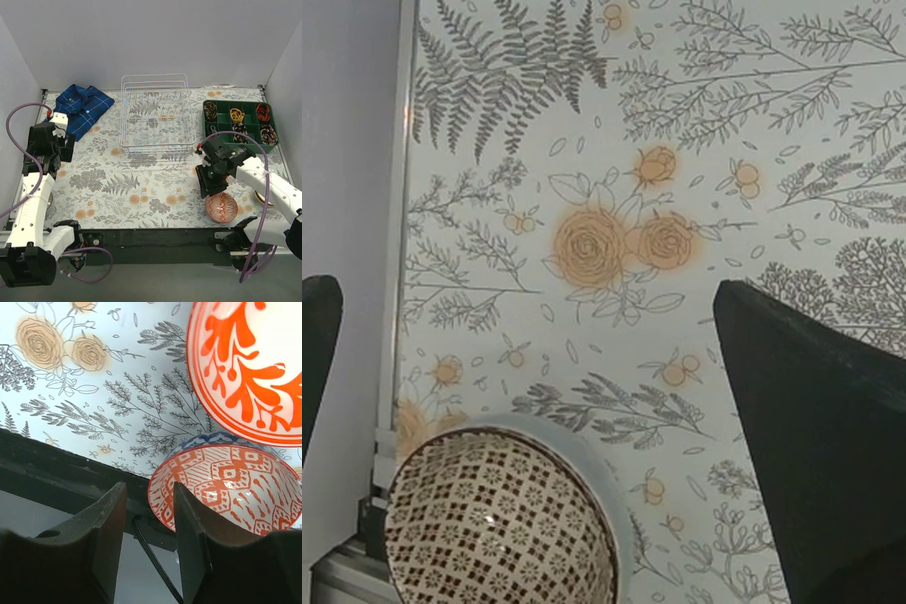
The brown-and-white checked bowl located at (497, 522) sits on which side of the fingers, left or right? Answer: left
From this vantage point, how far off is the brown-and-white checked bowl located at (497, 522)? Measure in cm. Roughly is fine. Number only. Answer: 30
